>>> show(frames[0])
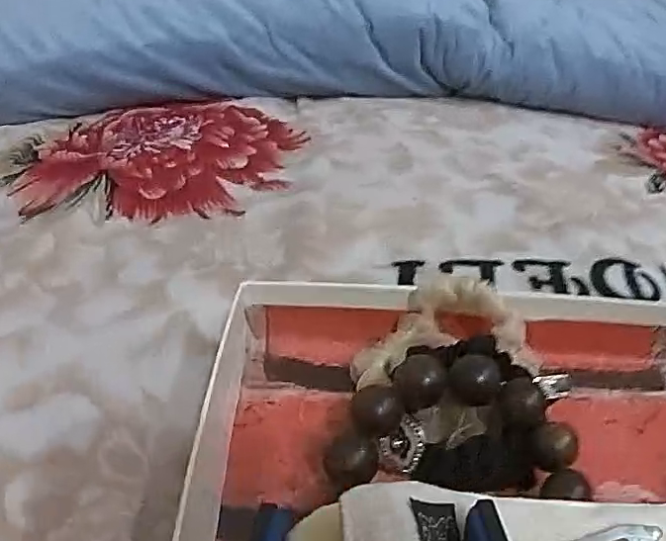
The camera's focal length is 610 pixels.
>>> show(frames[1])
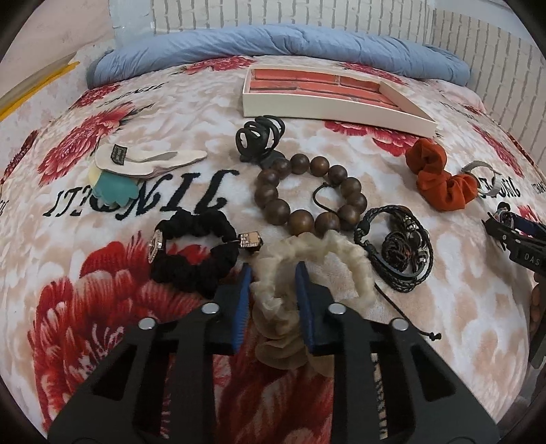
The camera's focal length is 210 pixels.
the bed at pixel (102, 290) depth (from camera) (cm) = 10.6
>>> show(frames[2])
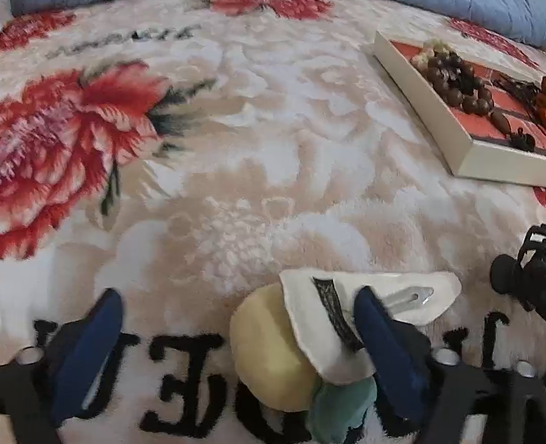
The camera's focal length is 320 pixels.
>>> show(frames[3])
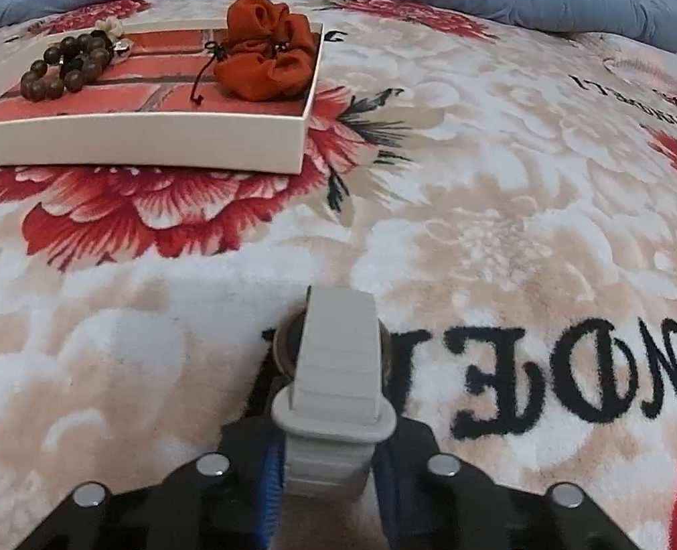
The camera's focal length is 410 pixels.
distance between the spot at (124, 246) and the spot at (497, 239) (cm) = 18.3
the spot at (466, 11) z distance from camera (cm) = 66.8
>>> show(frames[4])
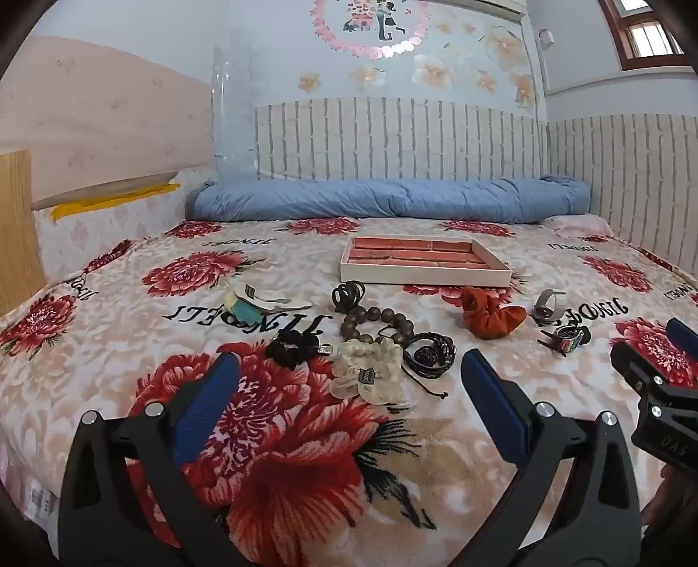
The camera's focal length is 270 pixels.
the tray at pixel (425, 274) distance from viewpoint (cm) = 46.3
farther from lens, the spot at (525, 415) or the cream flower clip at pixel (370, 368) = cream flower clip at pixel (370, 368)
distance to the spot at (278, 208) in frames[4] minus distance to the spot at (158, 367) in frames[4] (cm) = 81.6
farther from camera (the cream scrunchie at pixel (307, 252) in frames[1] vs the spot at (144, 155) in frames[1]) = spot at (144, 155) in frames[1]
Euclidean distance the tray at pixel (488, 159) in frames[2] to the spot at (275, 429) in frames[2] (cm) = 23.0
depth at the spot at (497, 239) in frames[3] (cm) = 20.0
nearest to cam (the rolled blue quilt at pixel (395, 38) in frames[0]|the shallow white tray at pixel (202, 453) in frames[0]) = shallow white tray
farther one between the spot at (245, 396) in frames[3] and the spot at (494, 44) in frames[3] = spot at (494, 44) in frames[3]
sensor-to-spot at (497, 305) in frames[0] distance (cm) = 24.6
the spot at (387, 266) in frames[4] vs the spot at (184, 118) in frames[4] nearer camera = spot at (387, 266) in frames[4]
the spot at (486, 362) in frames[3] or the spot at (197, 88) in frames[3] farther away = spot at (197, 88) in frames[3]
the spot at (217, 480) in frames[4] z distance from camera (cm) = 13.7
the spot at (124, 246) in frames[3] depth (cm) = 17.2
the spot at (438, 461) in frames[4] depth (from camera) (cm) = 15.7
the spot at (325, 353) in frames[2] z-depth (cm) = 9.9
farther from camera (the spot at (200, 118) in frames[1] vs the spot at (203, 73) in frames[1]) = spot at (203, 73) in frames[1]
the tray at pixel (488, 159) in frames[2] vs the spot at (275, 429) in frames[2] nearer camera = spot at (275, 429) in frames[2]
